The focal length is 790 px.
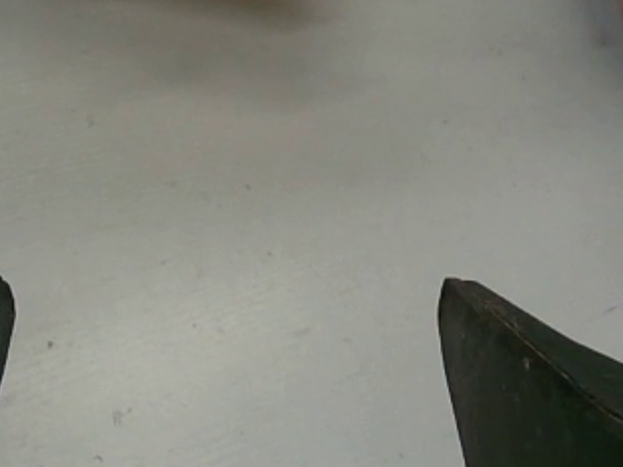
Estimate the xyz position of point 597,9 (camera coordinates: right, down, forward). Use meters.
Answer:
(0.209, -0.164, 0.585)

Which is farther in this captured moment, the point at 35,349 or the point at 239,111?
the point at 239,111

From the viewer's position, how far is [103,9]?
42.5cm

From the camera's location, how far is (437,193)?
46.9 centimetres

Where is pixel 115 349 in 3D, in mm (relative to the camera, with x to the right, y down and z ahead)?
(-92, 54, 364)

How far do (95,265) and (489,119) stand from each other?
26.8 centimetres

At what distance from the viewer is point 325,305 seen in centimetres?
41.5

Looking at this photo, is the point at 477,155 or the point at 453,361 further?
the point at 477,155

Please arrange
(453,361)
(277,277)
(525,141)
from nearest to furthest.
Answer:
(453,361), (277,277), (525,141)

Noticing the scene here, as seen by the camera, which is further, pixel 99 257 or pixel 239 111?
pixel 239 111

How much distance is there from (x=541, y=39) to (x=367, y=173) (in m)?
0.19

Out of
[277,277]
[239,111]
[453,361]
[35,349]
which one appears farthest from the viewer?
[239,111]

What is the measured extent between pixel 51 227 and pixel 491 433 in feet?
0.97

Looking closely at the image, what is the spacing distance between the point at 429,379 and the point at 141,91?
21.7 centimetres

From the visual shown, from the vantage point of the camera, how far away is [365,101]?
472mm

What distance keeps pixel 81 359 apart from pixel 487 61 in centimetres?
32.6

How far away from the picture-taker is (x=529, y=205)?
0.49m

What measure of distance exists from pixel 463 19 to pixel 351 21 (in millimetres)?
86

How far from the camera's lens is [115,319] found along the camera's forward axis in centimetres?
36.9

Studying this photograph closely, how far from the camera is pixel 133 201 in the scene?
1.289 ft

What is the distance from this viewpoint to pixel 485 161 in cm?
49.1

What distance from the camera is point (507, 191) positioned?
0.49 meters

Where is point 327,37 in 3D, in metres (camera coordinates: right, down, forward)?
(0.009, -0.120, 0.479)
